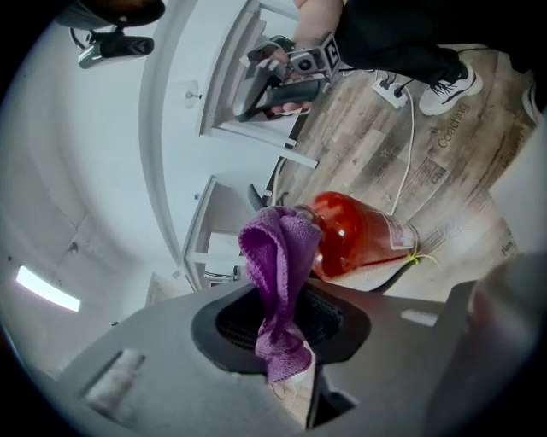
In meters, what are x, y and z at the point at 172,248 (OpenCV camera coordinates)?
(-1.916, 0.609, 1.985)

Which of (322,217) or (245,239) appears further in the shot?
(322,217)

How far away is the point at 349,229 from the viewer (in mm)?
120

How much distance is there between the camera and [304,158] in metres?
0.729

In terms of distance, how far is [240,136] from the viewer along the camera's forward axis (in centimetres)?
59.4

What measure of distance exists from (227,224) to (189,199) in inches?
24.31

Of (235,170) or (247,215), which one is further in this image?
(247,215)

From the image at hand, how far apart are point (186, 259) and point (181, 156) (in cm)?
98.5

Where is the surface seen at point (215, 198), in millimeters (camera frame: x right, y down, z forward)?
(-709, -207, 1440)

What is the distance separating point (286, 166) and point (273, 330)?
1288 mm

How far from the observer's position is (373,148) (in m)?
0.432

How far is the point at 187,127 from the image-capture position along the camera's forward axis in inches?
33.54

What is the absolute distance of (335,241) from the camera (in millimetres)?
126

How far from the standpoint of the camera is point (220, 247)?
2.183m

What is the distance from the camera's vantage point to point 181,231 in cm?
175.5

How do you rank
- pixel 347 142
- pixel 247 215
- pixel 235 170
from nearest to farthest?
pixel 347 142 → pixel 235 170 → pixel 247 215

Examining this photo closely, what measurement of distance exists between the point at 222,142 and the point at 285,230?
1242 mm

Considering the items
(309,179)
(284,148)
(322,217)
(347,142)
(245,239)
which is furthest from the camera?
(309,179)

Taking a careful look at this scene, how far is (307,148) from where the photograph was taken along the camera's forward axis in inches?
36.10

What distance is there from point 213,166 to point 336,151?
1096 mm

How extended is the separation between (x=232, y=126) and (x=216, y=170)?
0.473 metres

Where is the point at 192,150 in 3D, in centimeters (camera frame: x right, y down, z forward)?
(-77.2, -60.7, 100.8)

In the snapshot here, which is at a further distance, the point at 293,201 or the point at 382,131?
the point at 293,201
